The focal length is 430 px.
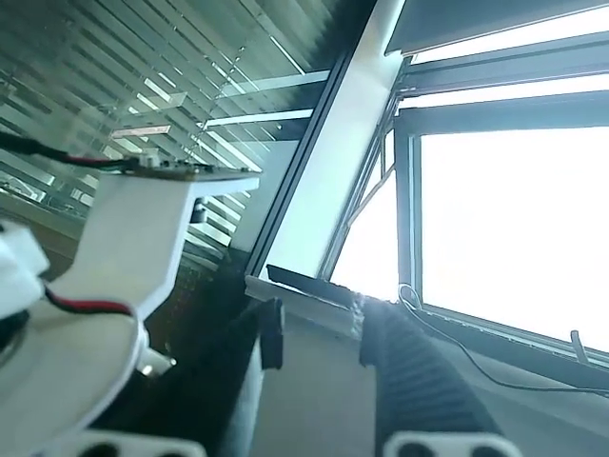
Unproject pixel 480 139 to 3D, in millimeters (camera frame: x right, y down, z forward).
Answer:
(266, -147, 707)

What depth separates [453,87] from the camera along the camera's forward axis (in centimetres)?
72.1

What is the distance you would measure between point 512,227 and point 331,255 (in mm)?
303

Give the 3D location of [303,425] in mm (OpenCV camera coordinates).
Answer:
(-20, 259, 569)

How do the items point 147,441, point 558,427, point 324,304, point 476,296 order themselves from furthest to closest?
point 476,296 → point 324,304 → point 558,427 → point 147,441

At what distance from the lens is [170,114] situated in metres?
0.63

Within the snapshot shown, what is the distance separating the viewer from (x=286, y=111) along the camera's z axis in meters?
0.74

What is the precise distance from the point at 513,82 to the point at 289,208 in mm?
396

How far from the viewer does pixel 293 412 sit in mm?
584

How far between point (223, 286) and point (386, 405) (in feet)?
2.12

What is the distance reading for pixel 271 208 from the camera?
718 mm

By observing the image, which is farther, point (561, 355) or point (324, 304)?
point (324, 304)

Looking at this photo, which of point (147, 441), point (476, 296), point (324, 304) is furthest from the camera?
point (476, 296)

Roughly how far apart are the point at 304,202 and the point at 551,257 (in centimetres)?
39.5

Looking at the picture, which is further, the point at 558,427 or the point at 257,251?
the point at 257,251

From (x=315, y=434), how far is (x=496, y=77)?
581mm

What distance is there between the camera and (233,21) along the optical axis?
661 millimetres

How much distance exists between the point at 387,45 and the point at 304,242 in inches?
15.57

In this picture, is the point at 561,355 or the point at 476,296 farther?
the point at 476,296

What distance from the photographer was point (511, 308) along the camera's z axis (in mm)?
686

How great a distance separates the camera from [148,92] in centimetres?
60.9

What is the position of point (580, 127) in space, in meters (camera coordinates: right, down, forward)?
(0.359, -0.139, 0.588)

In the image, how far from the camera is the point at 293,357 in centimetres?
61.7
